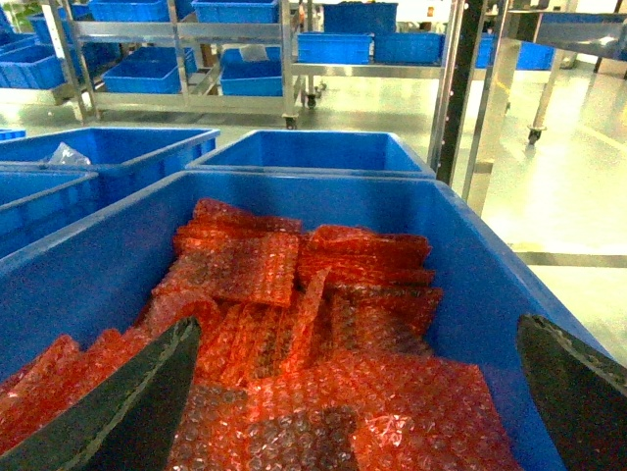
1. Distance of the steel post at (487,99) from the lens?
714 millimetres
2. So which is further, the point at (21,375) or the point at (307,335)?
the point at (307,335)
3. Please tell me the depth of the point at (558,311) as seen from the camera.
208 millimetres
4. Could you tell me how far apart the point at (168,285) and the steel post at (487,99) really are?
638 millimetres
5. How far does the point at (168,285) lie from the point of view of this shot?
391 millimetres
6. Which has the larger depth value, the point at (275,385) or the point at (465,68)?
the point at (465,68)
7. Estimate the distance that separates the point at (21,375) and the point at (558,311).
319 millimetres
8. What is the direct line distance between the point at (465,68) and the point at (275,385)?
665 millimetres
